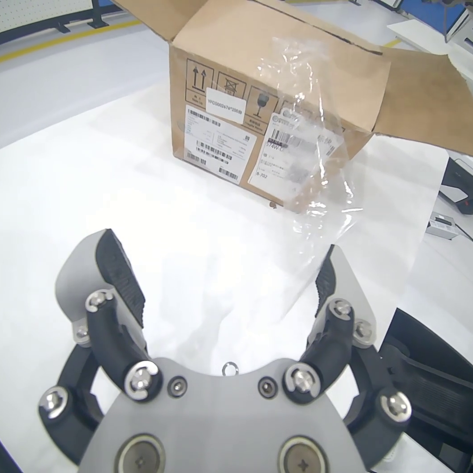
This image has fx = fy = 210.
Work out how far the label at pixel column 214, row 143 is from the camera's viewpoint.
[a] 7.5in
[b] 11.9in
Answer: [b]
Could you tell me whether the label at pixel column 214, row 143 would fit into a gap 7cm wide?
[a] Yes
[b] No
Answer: [b]
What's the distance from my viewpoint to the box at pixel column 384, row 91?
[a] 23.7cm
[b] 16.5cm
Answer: [a]
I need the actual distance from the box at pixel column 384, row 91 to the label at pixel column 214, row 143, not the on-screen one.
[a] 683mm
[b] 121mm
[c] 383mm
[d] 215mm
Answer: [d]
